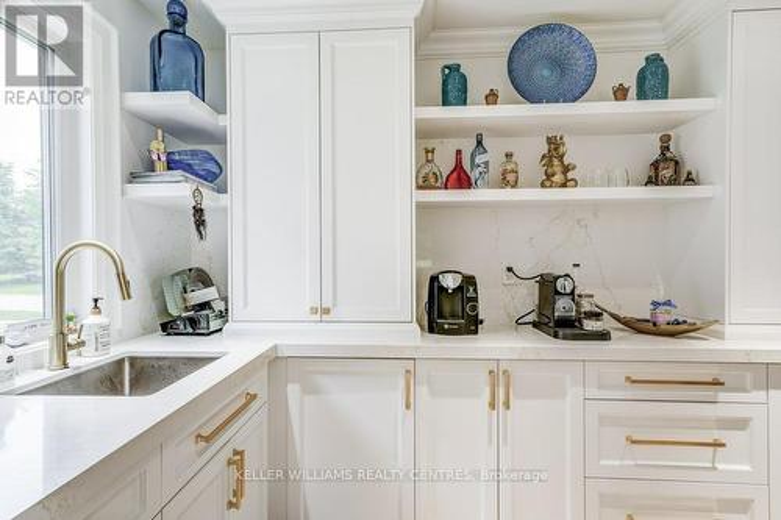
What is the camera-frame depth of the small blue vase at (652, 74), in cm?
187.6
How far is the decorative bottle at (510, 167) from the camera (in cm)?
200.8
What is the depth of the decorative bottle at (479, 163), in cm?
196.0
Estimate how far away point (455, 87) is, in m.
1.950
